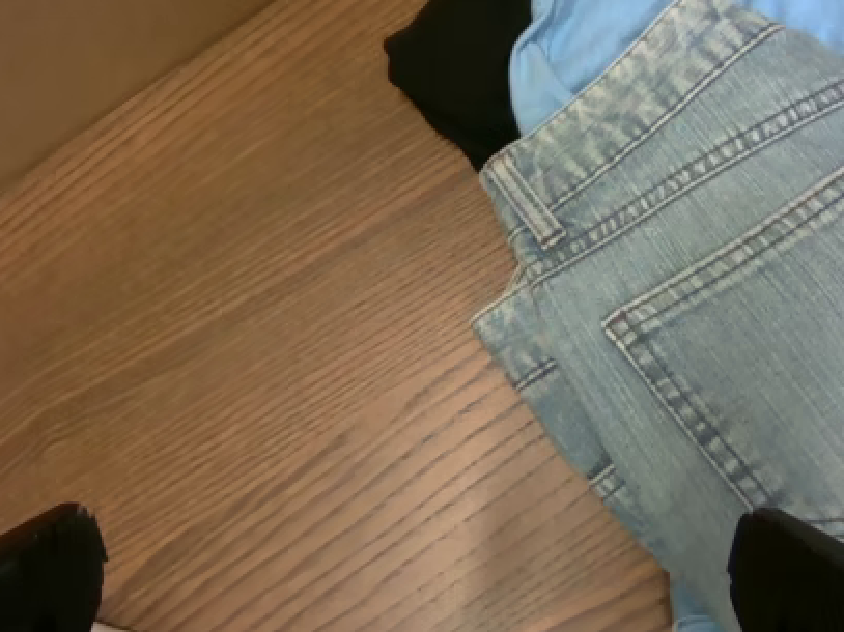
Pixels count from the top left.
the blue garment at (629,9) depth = 0.31 meters
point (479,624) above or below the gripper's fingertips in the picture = below
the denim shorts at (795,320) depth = 0.25 meters
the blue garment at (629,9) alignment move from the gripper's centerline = right 0.10 meters, up 0.06 meters
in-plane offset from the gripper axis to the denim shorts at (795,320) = right 0.14 meters, down 0.04 meters
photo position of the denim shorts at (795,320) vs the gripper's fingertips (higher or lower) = higher
